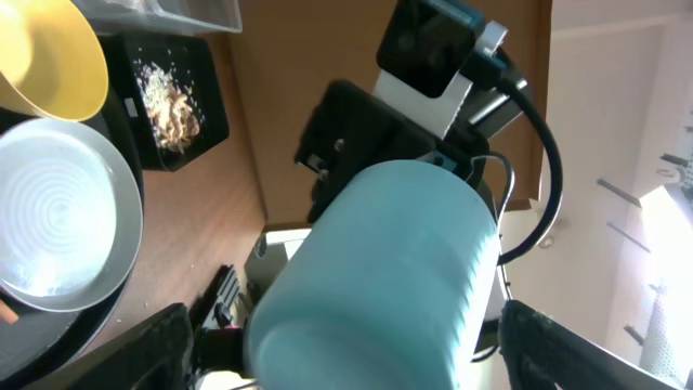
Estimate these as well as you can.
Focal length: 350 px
Q: Can you tell me whether the yellow bowl at x=54, y=72 is more than 20cm from the gripper's fingertips in a straight line? Reply YES or NO.
A: YES.
Q: As pictured, are the gripper fingers to the left or the right of the round black tray at x=47, y=339?
A: Right.
Q: Hey, can you tell whether the white plate at x=70, y=206 is left or right of the gripper in this picture?
A: Left.
Q: Judging by the image, which way, down or up, should the yellow bowl at x=54, y=72 go to reach the white plate at x=70, y=206?
A: Down.
